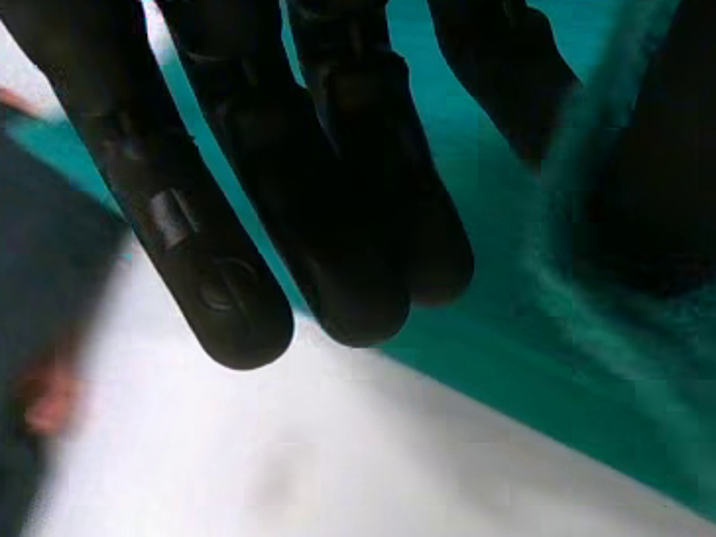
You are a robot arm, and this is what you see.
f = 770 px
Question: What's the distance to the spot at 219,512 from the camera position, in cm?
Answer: The depth is 29.9 centimetres.

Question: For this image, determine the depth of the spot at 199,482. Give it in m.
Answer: About 0.310 metres from the camera.

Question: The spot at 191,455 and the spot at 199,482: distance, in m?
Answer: They're about 0.012 metres apart.

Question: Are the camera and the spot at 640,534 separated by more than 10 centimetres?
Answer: yes

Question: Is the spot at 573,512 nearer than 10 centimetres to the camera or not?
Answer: no

